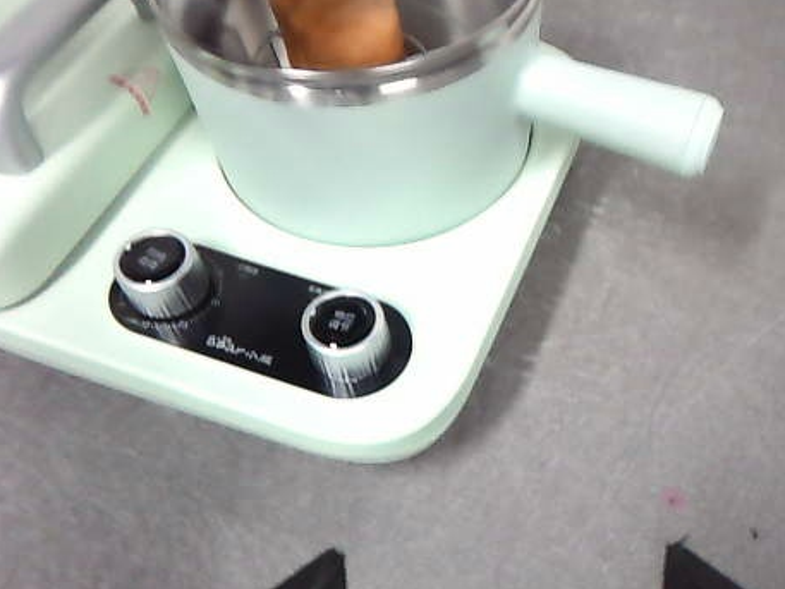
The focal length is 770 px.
> The gripper must shift which way to line up with the wrinkled orange-brown potato, left or right?
left
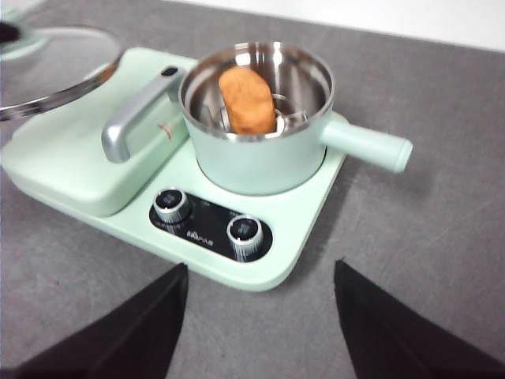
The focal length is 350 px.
> The gripper must shift which way to line up with the potatoes, left or right?
left
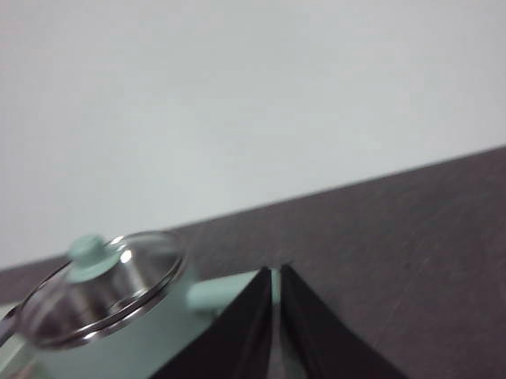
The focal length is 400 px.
> The gripper must shift which way to line up with the lid at (102, 283), left or right?
left
